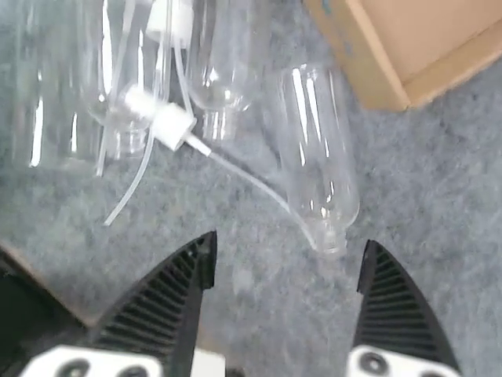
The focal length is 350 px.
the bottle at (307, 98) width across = 4.7 centimeters
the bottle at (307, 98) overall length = 12.5 centimeters
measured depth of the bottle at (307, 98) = 22.6 centimeters
